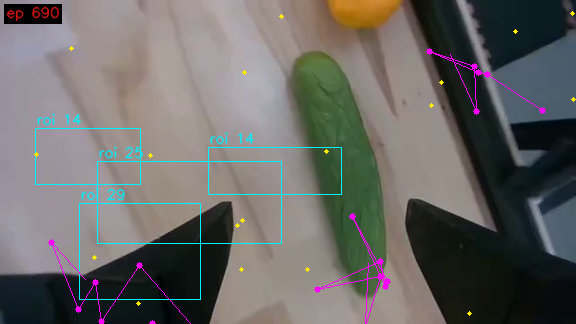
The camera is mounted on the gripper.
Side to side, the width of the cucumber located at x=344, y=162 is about 1.5 inches.
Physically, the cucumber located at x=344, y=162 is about 6.4 inches in length.
